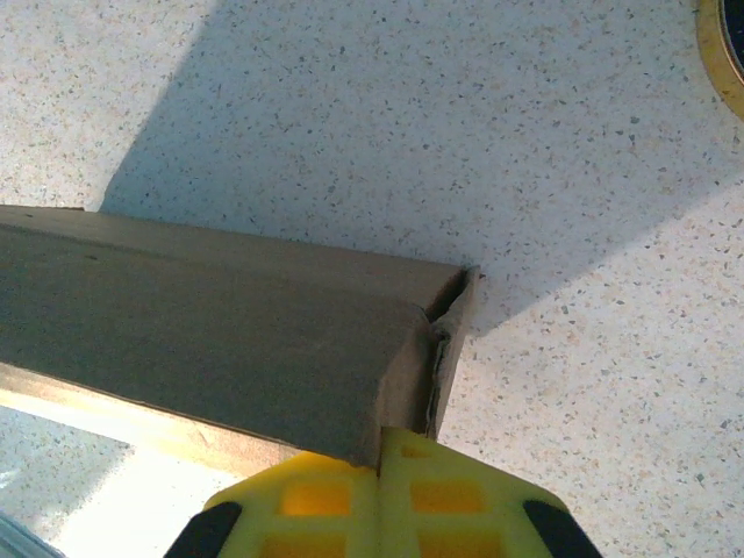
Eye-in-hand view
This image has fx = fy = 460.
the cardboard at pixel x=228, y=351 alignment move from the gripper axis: 3 cm left, 2 cm up
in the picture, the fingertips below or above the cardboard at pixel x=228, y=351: below
